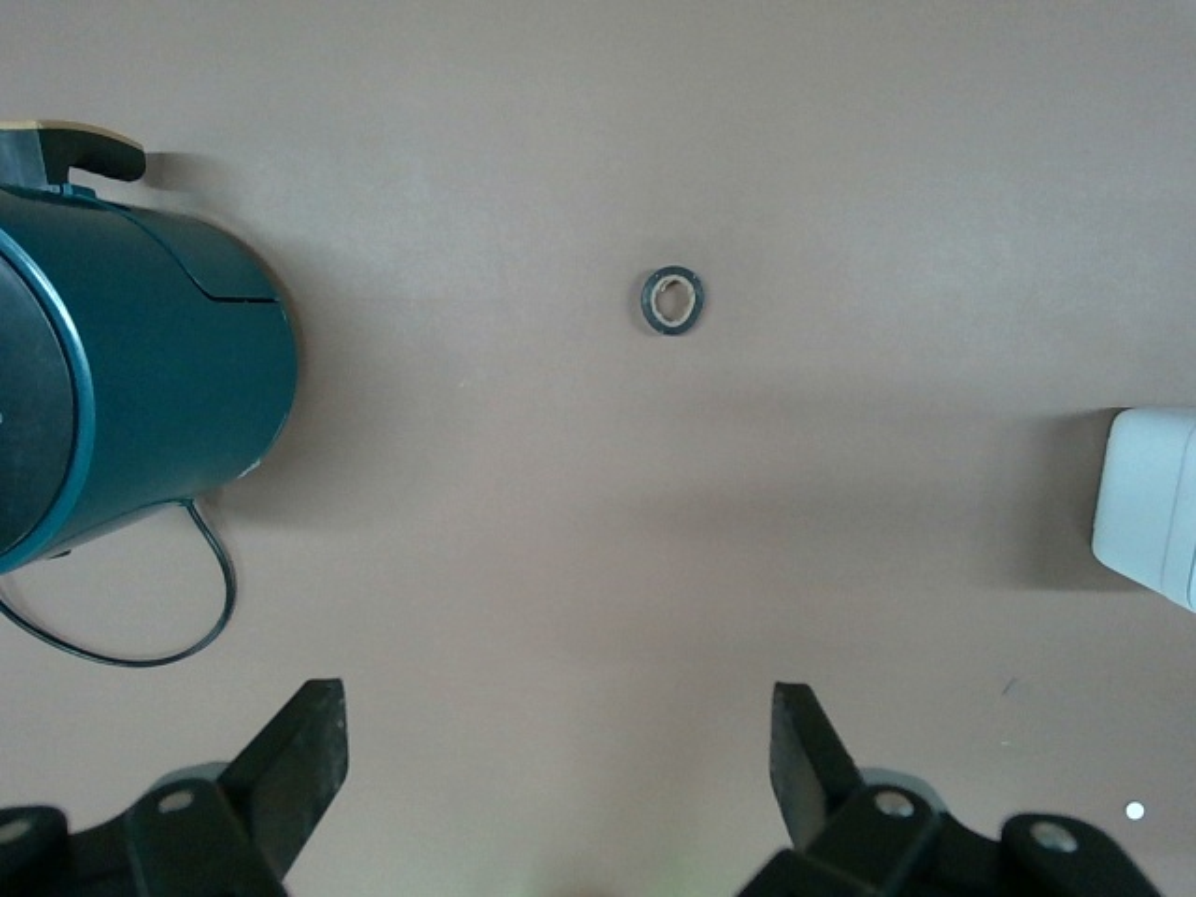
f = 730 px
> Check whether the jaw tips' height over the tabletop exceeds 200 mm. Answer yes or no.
yes
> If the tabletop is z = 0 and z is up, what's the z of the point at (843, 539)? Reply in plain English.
Its height is 0 mm.
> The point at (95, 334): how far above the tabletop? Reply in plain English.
It's 228 mm up.
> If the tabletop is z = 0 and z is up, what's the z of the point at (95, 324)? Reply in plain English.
Its height is 225 mm.
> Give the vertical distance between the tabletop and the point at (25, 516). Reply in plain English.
It's 244 mm up.
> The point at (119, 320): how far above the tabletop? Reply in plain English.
Its height is 206 mm.
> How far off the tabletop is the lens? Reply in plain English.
The camera is at 613 mm.
